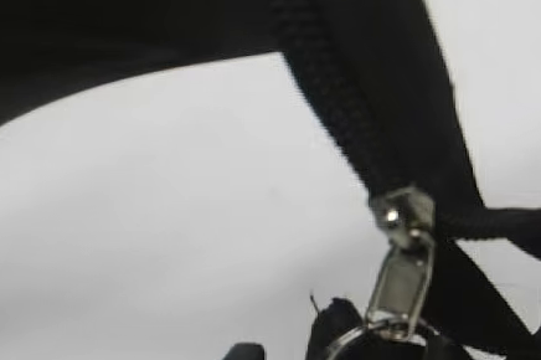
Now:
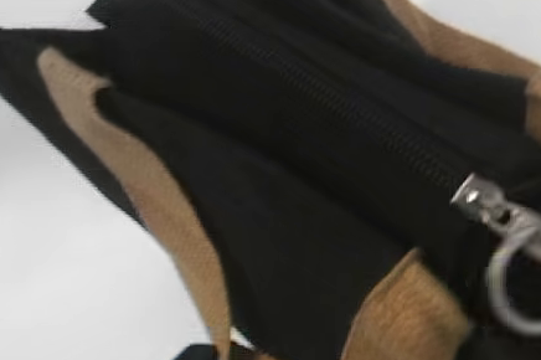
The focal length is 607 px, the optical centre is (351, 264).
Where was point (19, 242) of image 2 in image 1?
out of view
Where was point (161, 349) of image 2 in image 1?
out of view
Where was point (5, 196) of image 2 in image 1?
out of view
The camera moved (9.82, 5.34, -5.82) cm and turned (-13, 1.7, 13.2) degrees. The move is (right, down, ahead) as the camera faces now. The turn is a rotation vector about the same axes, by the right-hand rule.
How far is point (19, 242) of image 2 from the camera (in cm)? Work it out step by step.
Same point in image 1: out of view, so can't triangulate
Depth by eye ≈ 41.0 cm
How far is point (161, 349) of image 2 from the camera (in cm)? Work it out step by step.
Same point in image 1: out of view, so can't triangulate
Depth by eye ≈ 35.9 cm
